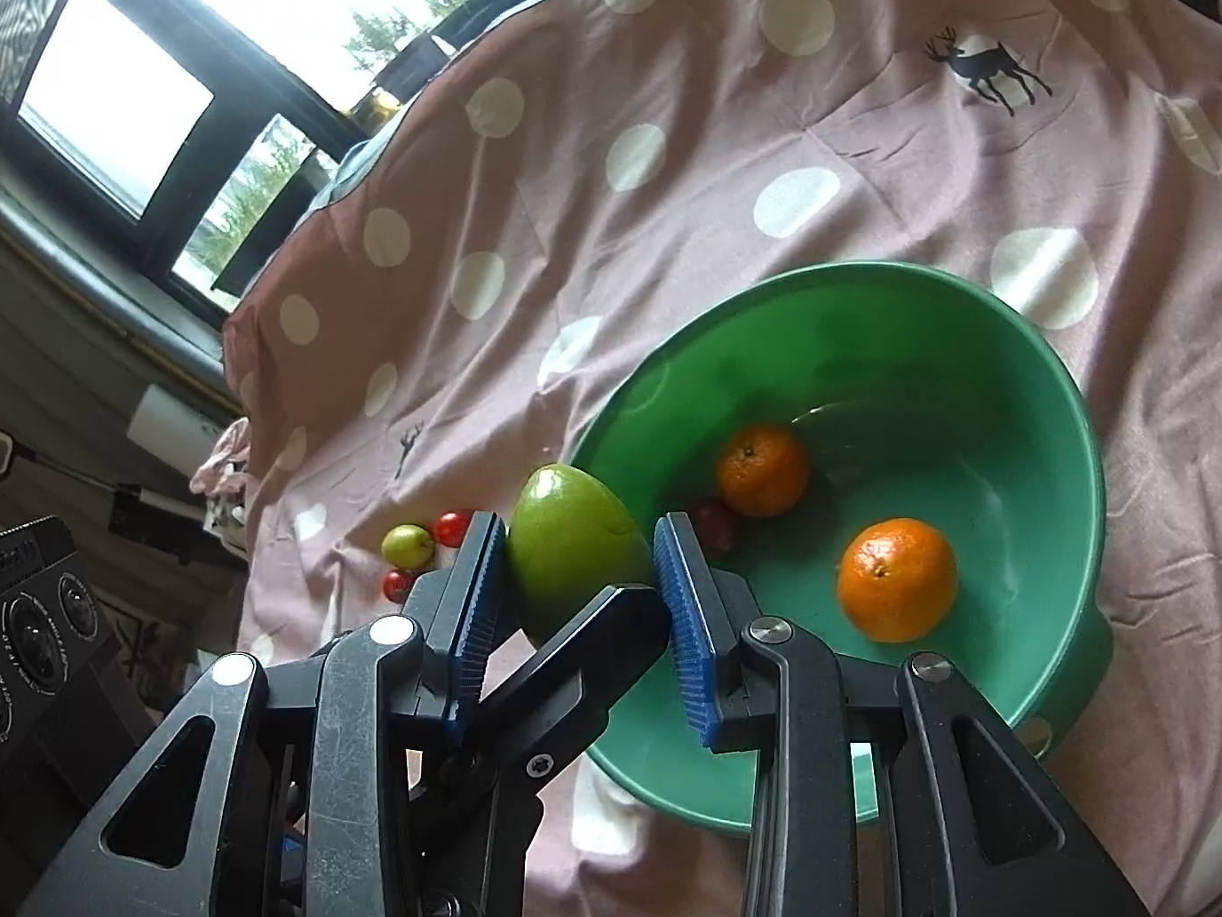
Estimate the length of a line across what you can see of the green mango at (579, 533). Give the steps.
True size: about 2.8 cm
Opposite edges: (513, 569), (626, 509)
Size in pixels = sqrt((626 - 513)^2 + (569 - 509)^2) = 128 px
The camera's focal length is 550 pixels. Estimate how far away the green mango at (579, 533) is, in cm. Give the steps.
Distance = focal length * true size / size in pixels = 550 * 2.8 / 128 = 12.0 cm
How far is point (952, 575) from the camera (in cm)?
14.7
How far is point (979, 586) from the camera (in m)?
0.153
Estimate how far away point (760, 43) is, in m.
0.383
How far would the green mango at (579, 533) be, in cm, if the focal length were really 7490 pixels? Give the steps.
Distance = focal length * true size / size in pixels = 7490 * 2.8 / 128 = 163.8 cm
